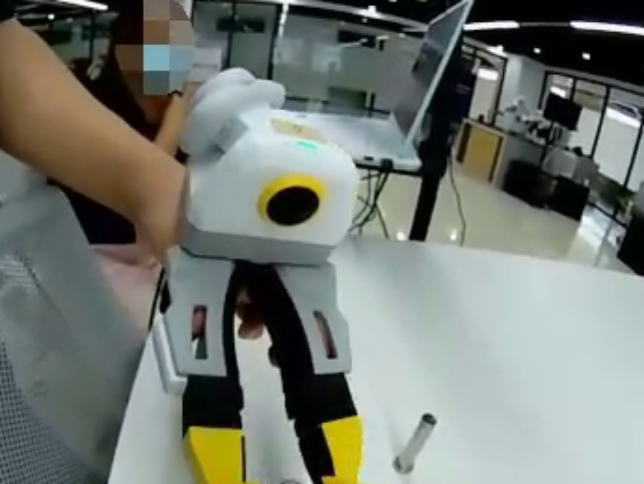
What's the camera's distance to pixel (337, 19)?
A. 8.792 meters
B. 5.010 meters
B

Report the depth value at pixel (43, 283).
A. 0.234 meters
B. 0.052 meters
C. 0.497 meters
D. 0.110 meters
A

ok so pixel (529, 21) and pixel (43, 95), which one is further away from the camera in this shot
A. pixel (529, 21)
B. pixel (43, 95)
A

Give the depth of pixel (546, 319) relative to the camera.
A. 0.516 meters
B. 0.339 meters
A

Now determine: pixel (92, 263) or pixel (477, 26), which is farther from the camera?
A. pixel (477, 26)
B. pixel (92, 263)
A

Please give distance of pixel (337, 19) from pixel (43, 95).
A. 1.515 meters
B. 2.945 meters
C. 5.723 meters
C

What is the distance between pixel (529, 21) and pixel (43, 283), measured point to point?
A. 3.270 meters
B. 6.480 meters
B

